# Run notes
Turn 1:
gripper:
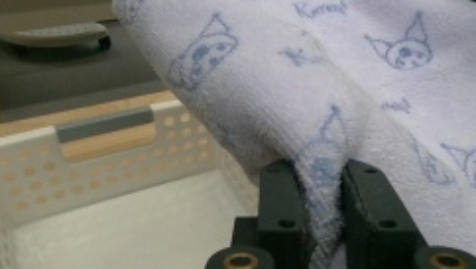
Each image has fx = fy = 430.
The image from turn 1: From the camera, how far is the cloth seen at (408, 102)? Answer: 16.9 centimetres
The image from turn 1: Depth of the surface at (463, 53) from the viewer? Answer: 18.0 centimetres
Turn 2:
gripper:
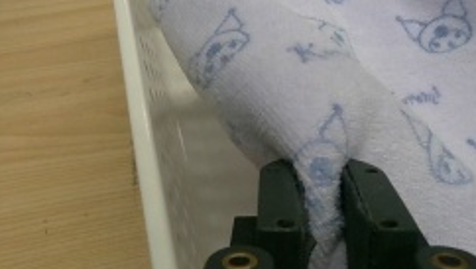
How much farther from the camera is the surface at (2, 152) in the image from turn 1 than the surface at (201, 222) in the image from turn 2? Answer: 14.2 centimetres
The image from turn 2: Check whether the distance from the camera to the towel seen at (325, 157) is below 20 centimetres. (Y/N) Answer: Y
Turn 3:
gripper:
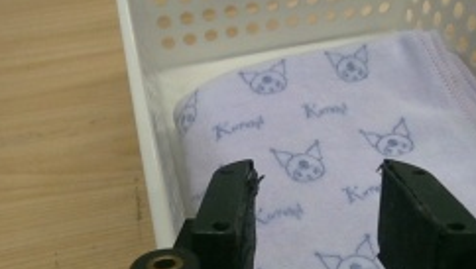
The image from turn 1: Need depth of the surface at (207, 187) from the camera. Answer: 41.8 centimetres
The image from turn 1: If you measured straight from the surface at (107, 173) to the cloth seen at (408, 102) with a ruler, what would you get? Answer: 29.2 centimetres
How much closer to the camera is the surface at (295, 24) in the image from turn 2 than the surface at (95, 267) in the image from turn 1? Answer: 21.0 centimetres
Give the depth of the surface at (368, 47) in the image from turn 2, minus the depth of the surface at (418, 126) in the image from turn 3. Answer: -5.9 centimetres
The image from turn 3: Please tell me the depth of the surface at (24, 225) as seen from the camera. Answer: 23.3 centimetres
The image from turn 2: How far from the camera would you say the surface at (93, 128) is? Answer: 24.1 centimetres
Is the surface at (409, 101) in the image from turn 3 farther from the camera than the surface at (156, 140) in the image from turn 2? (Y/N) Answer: Y
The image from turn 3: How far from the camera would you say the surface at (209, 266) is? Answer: 7.6 centimetres
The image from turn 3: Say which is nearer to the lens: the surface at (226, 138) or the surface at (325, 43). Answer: the surface at (226, 138)
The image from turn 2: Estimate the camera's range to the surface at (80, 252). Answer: 19.5 centimetres
